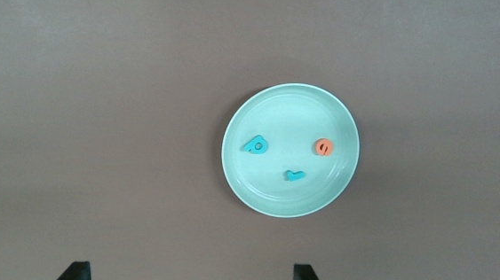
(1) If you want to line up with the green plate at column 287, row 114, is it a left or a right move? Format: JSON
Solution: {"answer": "right"}
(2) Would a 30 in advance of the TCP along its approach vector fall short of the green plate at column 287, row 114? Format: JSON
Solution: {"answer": false}
